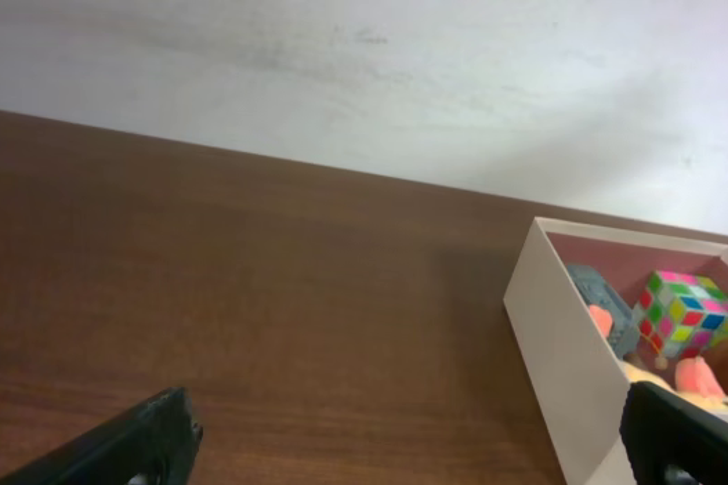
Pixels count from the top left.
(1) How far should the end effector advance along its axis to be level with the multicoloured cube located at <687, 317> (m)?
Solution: 0.239 m
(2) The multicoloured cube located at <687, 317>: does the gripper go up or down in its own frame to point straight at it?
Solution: Down
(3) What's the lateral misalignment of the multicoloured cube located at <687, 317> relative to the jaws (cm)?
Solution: Right 22.8 cm
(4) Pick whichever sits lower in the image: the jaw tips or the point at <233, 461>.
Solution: The point at <233, 461>
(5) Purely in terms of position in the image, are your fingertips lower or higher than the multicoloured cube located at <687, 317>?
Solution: Lower
